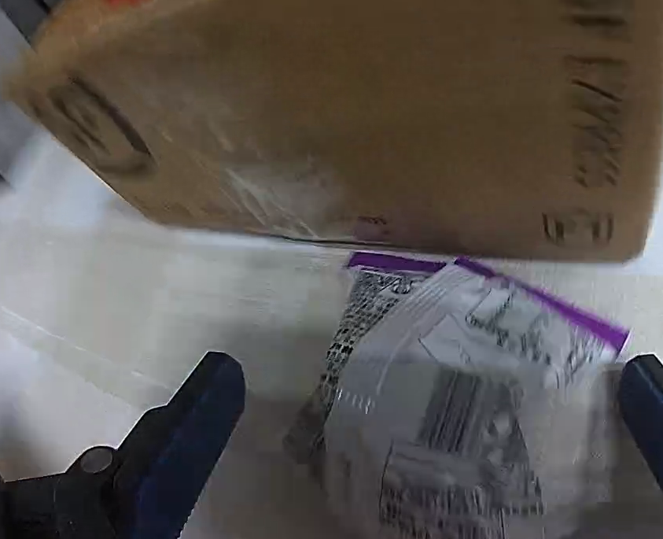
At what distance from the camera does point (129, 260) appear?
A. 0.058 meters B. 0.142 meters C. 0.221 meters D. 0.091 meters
C
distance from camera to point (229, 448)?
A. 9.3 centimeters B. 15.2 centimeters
B
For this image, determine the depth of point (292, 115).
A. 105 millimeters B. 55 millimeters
A
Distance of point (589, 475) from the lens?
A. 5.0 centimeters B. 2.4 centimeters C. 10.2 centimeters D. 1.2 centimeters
C
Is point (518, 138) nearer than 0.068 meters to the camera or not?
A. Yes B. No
B
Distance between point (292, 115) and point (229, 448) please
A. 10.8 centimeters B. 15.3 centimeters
A
